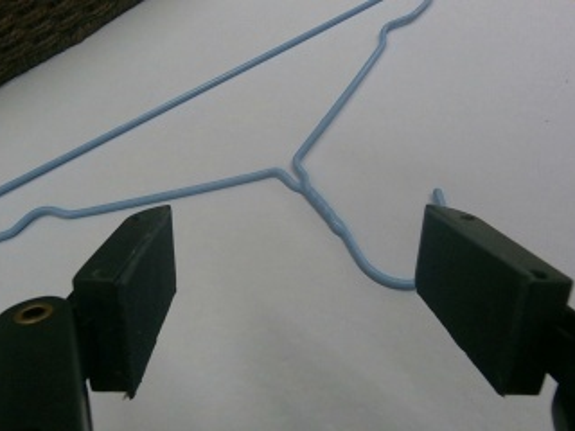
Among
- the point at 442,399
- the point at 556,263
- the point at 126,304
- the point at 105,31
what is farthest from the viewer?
the point at 105,31

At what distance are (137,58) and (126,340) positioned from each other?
0.984 feet

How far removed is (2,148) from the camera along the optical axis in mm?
264

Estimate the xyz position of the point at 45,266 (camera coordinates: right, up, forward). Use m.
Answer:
(-0.134, -0.029, 0.207)

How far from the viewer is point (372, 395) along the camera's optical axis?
0.162m

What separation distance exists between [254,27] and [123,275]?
30.0 centimetres

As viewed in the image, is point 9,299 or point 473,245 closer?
point 473,245

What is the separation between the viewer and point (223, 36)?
0.313 meters

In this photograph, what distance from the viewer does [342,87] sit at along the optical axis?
0.267m

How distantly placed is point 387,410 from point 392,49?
0.776 feet

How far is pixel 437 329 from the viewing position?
17.5 centimetres

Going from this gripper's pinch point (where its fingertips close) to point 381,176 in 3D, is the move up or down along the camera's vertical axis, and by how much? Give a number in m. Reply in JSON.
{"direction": "up", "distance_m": 0.028}

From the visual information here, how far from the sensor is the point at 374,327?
6.98 inches

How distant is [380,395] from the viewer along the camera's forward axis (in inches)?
6.36

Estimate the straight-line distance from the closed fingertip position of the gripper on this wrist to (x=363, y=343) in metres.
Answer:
0.085

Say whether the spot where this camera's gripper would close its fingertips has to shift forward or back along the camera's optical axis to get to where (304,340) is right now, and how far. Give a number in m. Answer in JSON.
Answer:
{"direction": "forward", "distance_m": 0.064}

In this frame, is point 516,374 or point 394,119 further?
point 394,119

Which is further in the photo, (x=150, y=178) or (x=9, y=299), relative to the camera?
(x=150, y=178)

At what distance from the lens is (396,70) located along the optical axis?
0.889 feet

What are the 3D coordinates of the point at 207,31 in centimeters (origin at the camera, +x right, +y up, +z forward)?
(-6.7, 15.3, 32.0)

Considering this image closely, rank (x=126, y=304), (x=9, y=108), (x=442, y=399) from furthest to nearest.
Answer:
1. (x=9, y=108)
2. (x=442, y=399)
3. (x=126, y=304)

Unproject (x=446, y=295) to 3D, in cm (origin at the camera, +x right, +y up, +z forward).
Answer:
(3.6, -1.8, 9.1)

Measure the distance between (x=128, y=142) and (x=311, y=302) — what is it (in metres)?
0.164

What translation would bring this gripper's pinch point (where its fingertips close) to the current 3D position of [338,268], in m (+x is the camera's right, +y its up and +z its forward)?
(0.024, -0.020, 0.082)

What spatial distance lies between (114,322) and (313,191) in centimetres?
16.1

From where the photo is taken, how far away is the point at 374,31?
0.978 feet

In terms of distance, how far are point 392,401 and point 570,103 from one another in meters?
0.205
